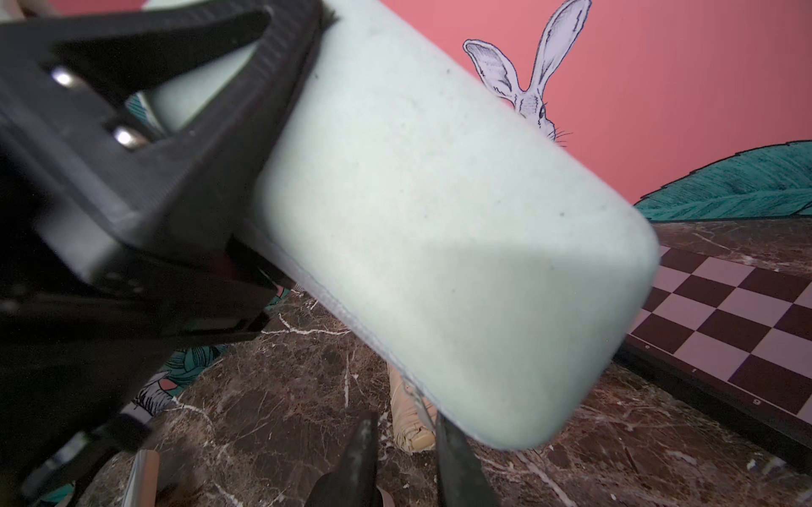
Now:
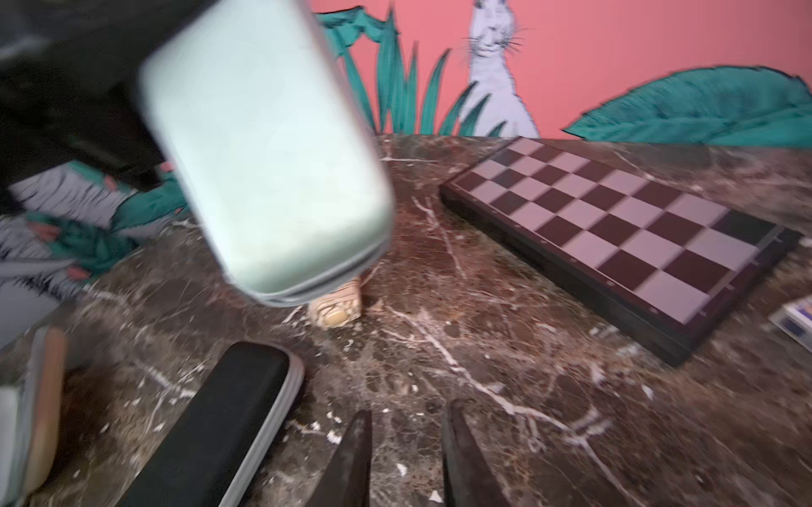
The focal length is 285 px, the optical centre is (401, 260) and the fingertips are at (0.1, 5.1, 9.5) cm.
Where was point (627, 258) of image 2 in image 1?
[765, 366]
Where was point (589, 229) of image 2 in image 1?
[699, 330]
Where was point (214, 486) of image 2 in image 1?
out of view
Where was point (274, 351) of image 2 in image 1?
[366, 489]
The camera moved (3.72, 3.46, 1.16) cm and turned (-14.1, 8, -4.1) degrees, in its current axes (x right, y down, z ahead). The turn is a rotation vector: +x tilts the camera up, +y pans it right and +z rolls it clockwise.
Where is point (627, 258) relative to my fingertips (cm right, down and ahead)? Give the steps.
In image 1: (765, 366)
Lens distortion: small, but non-square pixels can throw off triangulation
Estimated depth ≈ 24.0 cm
Right of the camera = (x - centre x) * depth / focal length = (627 - 401) * 24.0 / 285 = 19.0 cm
Down from the camera = (y - centre y) * depth / focal length = (258 - 260) * 24.0 / 285 = -0.2 cm
Offset = (right, down, depth) - fingertips = (19.0, -0.2, 24.0) - (0.1, 5.1, 9.5) = (18.9, -5.3, 14.5) cm
Between the fingers? no
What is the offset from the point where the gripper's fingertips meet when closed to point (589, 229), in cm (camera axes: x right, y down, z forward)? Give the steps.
In image 1: (699, 330)
Lens distortion: small, but non-square pixels can throw off triangulation
Estimated depth ≈ 27.0 cm
Right of the camera = (x - centre x) * depth / focal length = (589 - 401) * 27.0 / 285 = 17.8 cm
Down from the camera = (y - centre y) * depth / focal length = (229 - 260) * 27.0 / 285 = -2.9 cm
Offset = (right, down, depth) - fingertips = (17.8, -2.9, 27.0) - (0.1, 5.1, 9.5) = (17.7, -8.0, 17.5) cm
Between the fingers? no
